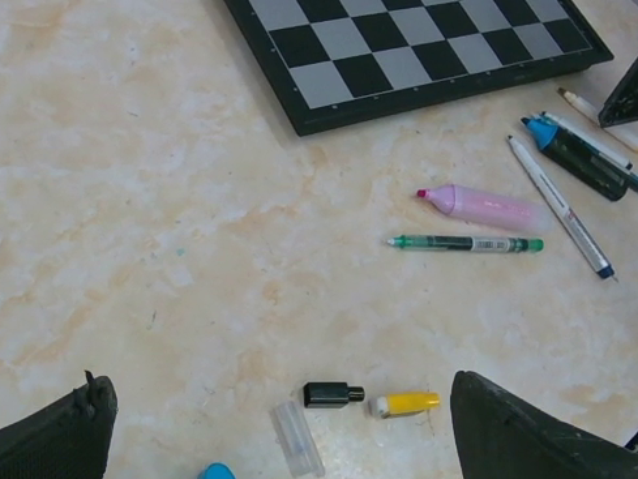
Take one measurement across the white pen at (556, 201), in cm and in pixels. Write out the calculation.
True size: about 13.2 cm
Edge pixels: (510, 135), (609, 277)
Size in the image = sqrt((609 - 510)^2 + (277 - 135)^2) = 173 px
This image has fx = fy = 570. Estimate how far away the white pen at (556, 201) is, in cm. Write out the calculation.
Distance from the camera = focal length * true size / size in the image = 570 * 13.2 / 173 = 43.5 cm
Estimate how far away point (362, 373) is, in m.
0.34
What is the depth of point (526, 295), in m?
0.39
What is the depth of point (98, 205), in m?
0.34
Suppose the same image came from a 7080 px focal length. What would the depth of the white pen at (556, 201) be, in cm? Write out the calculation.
Distance from the camera = focal length * true size / size in the image = 7080 * 13.2 / 173 = 540.2 cm
